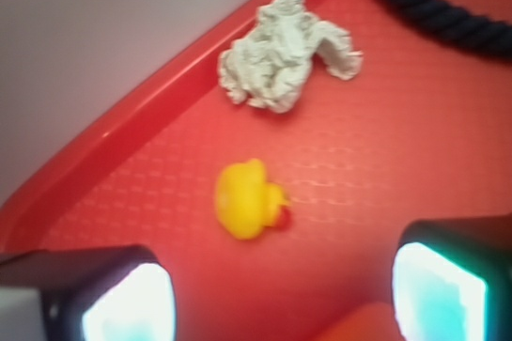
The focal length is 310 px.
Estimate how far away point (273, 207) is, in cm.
12.6
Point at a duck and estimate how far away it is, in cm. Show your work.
Location: (246, 197)
Edge pixels: (228, 166), (264, 228)
Size in pixels = sqrt((264 - 228)**2 + (228 - 166)**2) = 72 px
True size ~ 3.0 cm
Distance from the camera = focal length * true size / size in pixels = 310 * 3.0 / 72 = 12.9 cm
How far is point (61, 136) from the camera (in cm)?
14.5
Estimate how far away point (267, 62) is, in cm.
13.5
